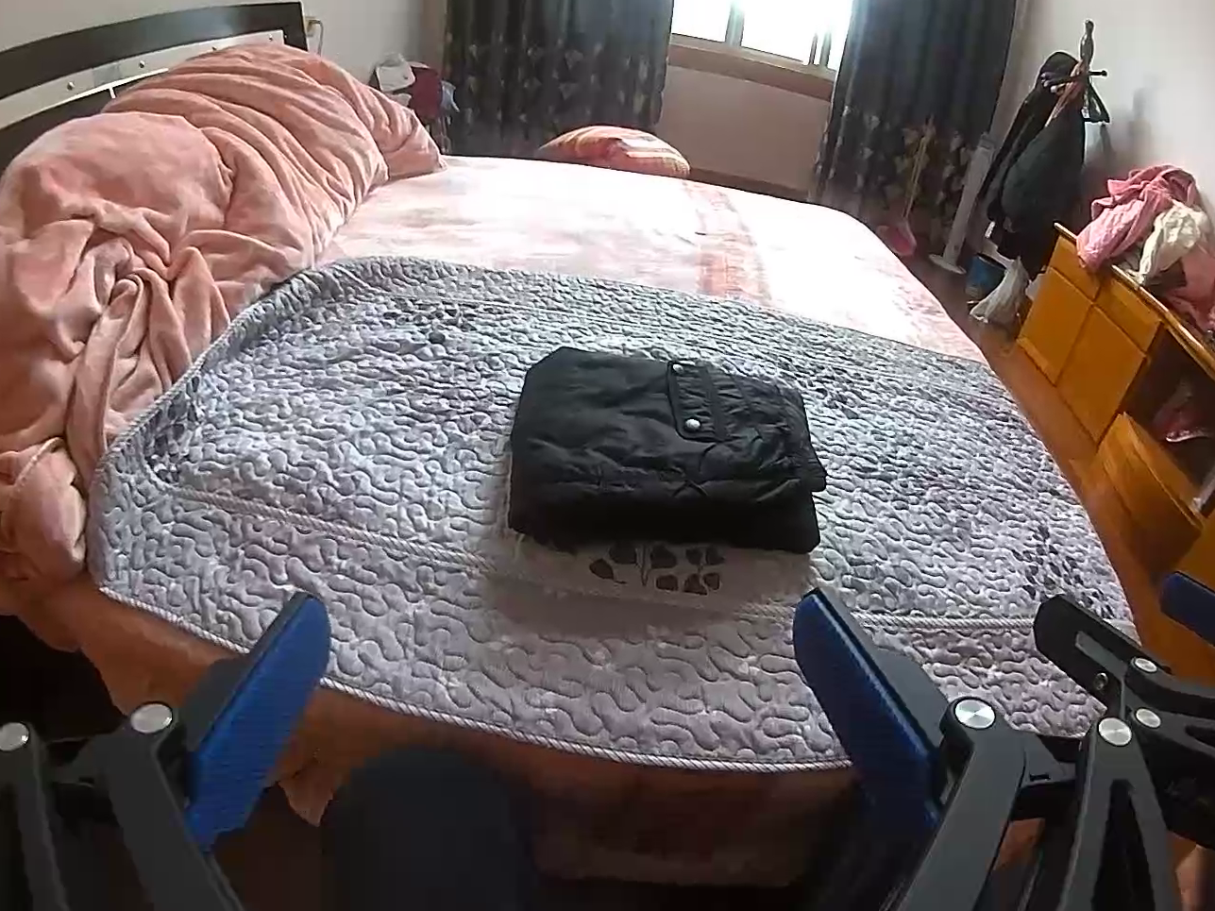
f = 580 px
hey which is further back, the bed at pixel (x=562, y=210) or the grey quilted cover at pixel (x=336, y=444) bed
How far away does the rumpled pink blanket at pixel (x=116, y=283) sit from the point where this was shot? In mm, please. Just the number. 558
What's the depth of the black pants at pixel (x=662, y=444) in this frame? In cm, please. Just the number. 54.4
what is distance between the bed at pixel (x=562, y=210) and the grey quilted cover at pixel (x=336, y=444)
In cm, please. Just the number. 92.5
